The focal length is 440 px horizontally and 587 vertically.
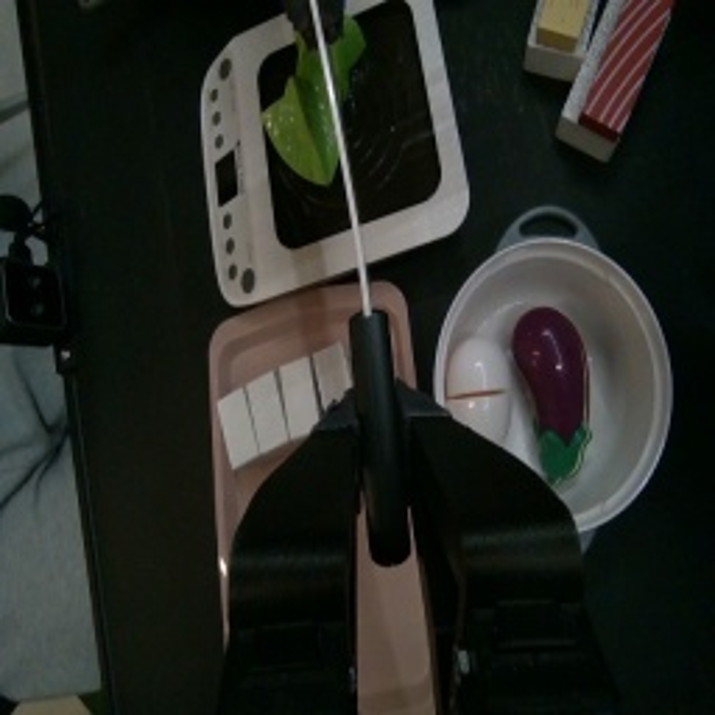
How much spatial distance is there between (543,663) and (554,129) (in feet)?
0.984

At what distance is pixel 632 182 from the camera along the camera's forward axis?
0.288 metres

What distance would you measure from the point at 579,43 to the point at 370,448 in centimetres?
27.8

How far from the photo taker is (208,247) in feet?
1.150

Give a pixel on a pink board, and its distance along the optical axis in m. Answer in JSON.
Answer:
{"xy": [392, 643], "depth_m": 0.296}

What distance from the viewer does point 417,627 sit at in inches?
11.58

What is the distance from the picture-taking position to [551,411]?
0.254 m

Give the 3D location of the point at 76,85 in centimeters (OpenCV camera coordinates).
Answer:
(-26.5, -19.0, 40.6)

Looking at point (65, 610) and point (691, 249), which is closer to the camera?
point (691, 249)

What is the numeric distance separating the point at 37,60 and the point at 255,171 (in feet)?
0.879

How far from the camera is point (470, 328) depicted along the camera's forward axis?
0.268m

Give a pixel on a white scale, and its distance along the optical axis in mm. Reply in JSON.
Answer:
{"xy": [238, 168], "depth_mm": 341}

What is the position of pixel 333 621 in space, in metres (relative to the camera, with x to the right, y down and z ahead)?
(-0.004, 0.033, 0.072)

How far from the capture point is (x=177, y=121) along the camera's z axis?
1.231 ft

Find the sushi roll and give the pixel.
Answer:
(280,414)

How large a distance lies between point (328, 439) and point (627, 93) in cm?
27.4

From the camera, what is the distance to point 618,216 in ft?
0.943

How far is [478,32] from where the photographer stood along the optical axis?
1.066ft

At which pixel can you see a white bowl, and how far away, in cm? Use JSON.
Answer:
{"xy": [629, 308], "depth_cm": 25.2}

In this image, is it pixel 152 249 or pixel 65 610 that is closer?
pixel 152 249

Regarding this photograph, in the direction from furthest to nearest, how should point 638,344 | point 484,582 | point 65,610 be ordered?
1. point 65,610
2. point 638,344
3. point 484,582
